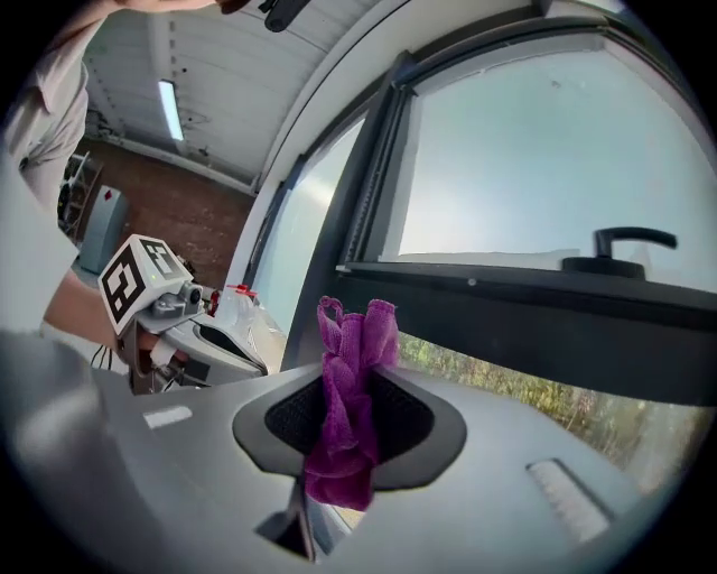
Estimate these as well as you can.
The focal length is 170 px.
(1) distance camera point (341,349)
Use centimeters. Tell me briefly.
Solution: The camera is separated from point (341,349) by 9.9 cm.
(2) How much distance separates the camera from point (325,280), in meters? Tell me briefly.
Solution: The estimated depth of point (325,280) from the camera is 0.362 m.
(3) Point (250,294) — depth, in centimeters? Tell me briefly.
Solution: Point (250,294) appears at a camera distance of 103.5 cm.
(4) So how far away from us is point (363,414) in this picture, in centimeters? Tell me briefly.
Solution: From the lens, point (363,414) is about 8.0 cm away.
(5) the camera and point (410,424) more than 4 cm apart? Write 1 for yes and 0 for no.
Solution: 1
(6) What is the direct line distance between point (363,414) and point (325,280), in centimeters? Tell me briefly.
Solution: The distance of point (363,414) from point (325,280) is about 29.9 cm.
